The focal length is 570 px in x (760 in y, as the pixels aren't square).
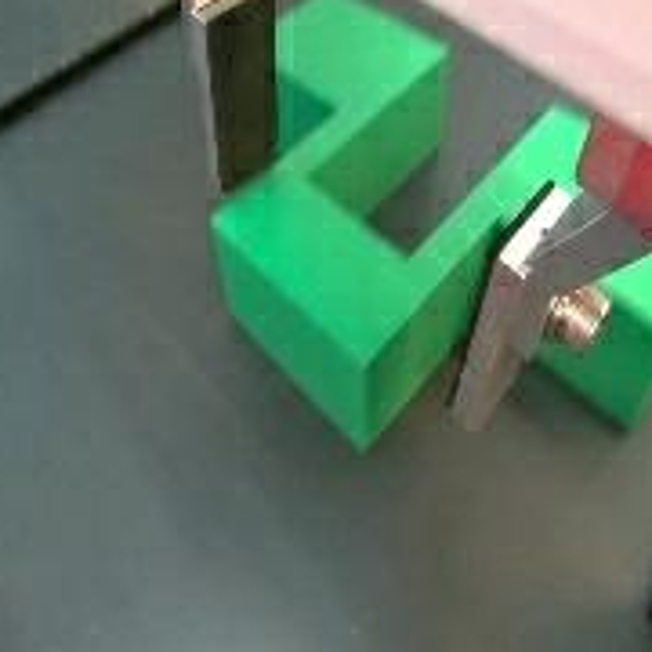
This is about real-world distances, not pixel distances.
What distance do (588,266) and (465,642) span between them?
71 millimetres

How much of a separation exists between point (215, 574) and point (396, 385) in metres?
0.060

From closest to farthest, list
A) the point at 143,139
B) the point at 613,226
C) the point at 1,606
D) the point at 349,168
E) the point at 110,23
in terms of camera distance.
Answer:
the point at 613,226, the point at 1,606, the point at 349,168, the point at 143,139, the point at 110,23

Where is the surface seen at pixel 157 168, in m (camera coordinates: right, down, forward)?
(-0.068, -0.047, 0.230)

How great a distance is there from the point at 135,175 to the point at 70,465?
101 millimetres

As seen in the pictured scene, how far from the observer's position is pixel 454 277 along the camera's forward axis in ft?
0.506

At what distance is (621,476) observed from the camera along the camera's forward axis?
15.1 cm

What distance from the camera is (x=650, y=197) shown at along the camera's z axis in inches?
3.72

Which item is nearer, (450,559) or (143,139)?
(450,559)

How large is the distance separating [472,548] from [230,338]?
0.088 m

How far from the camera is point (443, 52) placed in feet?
0.671

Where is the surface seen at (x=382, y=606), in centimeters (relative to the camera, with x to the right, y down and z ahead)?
(1.4, 5.1, 13.6)

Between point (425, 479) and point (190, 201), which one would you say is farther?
point (190, 201)

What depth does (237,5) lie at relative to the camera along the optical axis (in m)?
0.153

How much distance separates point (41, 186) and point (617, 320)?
21.0 cm

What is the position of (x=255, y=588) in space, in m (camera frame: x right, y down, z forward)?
(-0.018, 0.050, 0.139)

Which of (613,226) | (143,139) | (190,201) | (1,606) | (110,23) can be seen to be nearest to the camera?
(613,226)

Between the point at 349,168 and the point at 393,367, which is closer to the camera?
the point at 393,367

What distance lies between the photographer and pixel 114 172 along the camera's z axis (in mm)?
230

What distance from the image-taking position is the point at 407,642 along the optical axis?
0.131 m

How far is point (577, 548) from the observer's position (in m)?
0.141

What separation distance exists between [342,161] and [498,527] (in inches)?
3.79

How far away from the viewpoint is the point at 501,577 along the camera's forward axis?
13.8 centimetres
